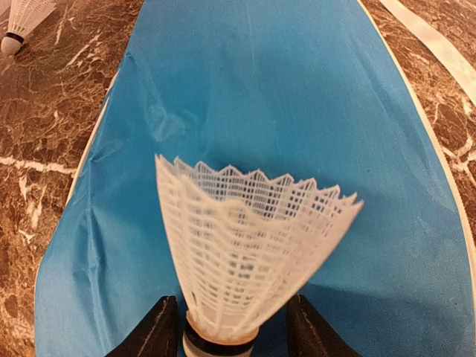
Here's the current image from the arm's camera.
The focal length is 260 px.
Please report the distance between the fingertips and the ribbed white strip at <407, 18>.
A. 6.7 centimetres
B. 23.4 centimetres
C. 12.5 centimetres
B.
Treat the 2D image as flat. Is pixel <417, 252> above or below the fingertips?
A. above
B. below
A.
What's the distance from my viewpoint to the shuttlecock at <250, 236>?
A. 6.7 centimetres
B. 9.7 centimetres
A.
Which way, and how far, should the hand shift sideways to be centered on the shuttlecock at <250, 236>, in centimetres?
0.5 centimetres right
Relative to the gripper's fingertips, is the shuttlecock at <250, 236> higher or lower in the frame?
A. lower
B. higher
B.
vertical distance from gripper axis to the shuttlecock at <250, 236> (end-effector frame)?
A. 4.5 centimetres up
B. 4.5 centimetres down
A.
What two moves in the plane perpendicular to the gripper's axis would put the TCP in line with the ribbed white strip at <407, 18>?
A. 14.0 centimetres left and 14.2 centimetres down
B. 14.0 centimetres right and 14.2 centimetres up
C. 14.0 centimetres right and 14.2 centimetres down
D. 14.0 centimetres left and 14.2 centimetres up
B.
